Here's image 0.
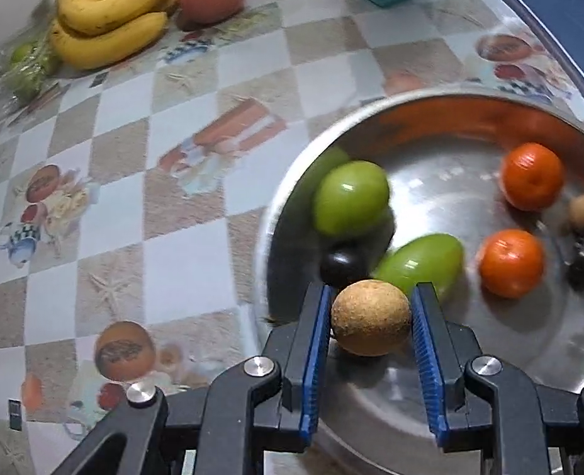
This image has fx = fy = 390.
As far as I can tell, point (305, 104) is 27.7 centimeters from the camera.
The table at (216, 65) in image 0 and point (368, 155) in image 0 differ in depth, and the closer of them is point (368, 155) in image 0.
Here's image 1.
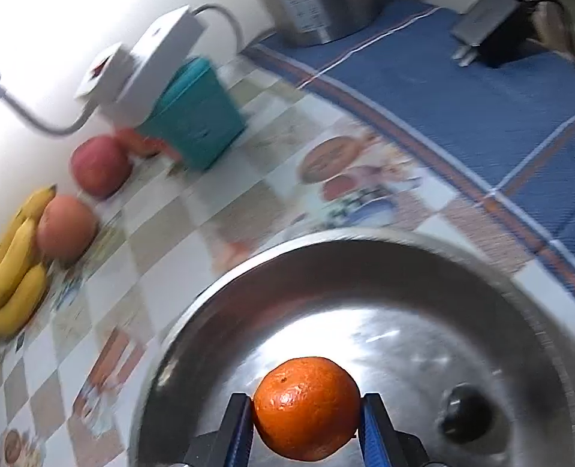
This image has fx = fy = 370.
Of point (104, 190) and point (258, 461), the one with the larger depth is point (104, 190).
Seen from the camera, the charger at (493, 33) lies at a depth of 23.9 centimeters.
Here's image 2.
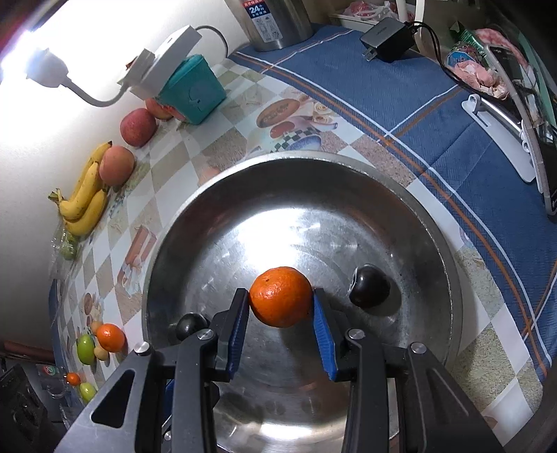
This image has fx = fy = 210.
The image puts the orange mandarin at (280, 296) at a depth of 11.0 centimeters.
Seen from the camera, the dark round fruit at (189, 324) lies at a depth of 15.0 centimeters.
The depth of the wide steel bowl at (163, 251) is 16.9 centimeters.
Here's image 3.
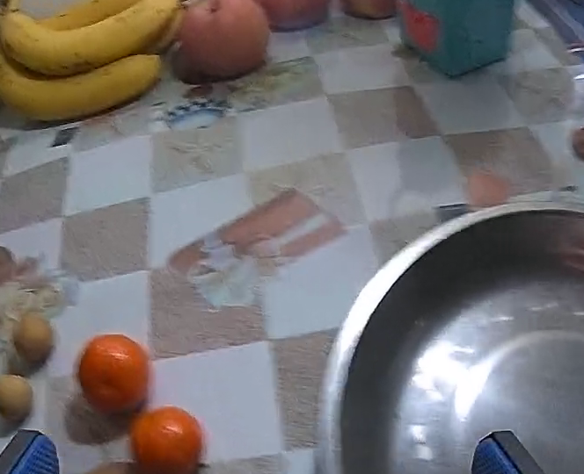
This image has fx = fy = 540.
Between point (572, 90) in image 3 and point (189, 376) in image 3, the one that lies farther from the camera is point (572, 90) in image 3.
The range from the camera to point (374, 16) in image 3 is 44.8 centimeters.
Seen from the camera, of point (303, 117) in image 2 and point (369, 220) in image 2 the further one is point (303, 117) in image 2.
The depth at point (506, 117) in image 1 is 22.9 centimeters.
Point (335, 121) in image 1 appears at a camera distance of 29.6 centimeters.
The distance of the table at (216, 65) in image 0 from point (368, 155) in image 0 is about 18.3 centimeters.
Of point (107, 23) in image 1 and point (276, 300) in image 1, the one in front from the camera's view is point (276, 300) in image 1.
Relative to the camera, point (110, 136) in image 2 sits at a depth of 31.1 centimeters.
